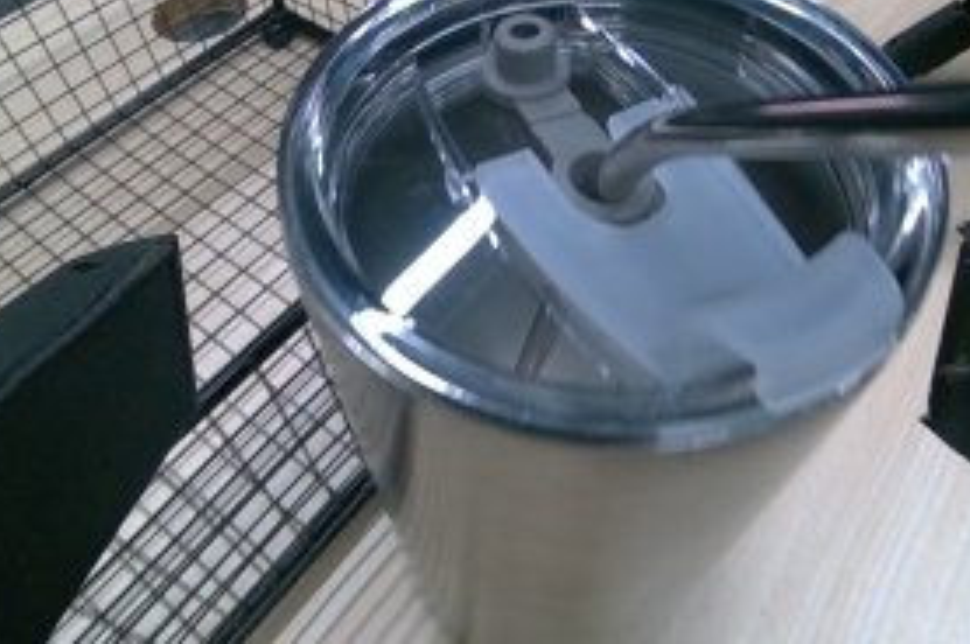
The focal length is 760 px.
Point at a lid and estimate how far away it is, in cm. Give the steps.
Location: (621, 320)
Endpoints: (280, 158), (939, 224)
Size in the image = √((939 - 280)² + (224 - 158)²) = 662 px
True size ≈ 8.0 cm
Depth = focal length · true size / size in the image = 760 · 8.0 / 662 = 9.2 cm
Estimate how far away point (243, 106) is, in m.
0.347
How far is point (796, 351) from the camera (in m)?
0.078
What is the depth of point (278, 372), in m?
0.263
